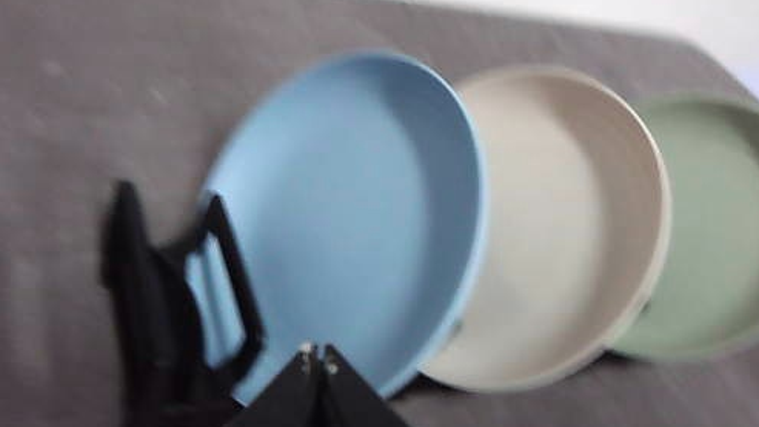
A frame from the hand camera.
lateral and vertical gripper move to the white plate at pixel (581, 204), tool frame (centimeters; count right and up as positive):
[+15.5, -6.0]
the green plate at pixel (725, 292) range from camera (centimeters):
47.4
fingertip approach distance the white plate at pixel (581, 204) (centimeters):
27.7
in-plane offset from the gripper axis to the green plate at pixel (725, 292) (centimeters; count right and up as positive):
[+27.5, -13.5]
